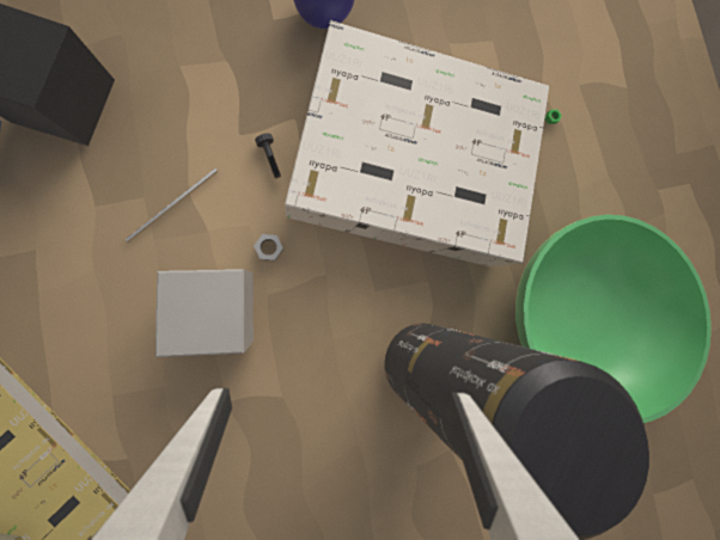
**left or right of the jaws: the block near <29, 71>**
left

**how much up/down does the arm need to go, in the gripper's own frame, to face the bolt near <266, 145> straight on
(Unit: inches) Round it.**
up by 2

**Would the driver bit near <171, 206> remain out ahead of the end effector after it moves 2.6 in forward?**
Yes.

